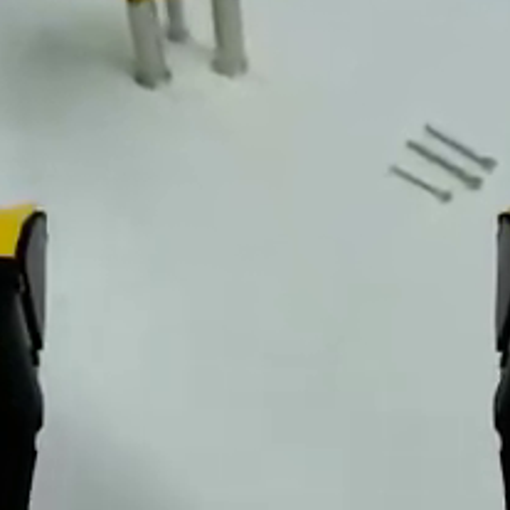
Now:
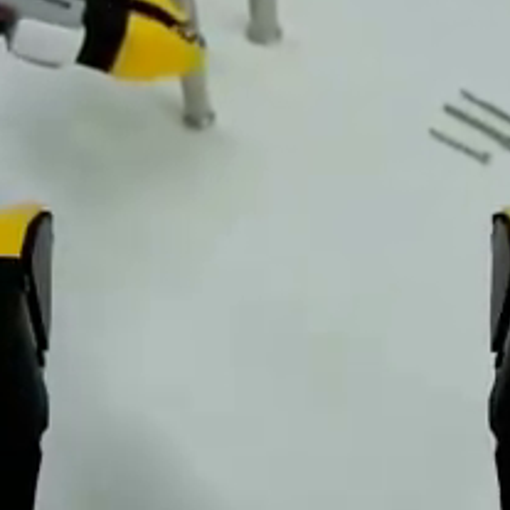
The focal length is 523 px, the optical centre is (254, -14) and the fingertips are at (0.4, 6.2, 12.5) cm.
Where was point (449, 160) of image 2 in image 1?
[410, 198]
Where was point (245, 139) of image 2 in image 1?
[213, 165]
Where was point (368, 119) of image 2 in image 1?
[331, 154]
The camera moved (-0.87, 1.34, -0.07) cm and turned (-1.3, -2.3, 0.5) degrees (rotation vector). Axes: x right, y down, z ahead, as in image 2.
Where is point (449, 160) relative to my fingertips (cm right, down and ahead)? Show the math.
In image 1: (410, 198)
Lens distortion: too large to triangulate
Estimated depth ≈ 25.0 cm
Right of the camera ≈ 10.2 cm
Down from the camera ≈ 9.2 cm
Offset = (right, down, depth) − fingertips = (10.2, 9.2, 25.0) − (0.4, 6.2, 12.5) = (9.8, 3.0, 12.5) cm
Between the fingers? no
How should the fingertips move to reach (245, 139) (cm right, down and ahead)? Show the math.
In image 1: (213, 165)
Lens distortion: too large to triangulate
Estimated depth ≈ 28.1 cm
Right of the camera ≈ -0.5 cm
Down from the camera ≈ 8.5 cm
Offset = (right, down, depth) − fingertips = (-0.5, 8.5, 28.1) − (0.4, 6.2, 12.5) = (-0.9, 2.3, 15.6) cm
Between the fingers? no
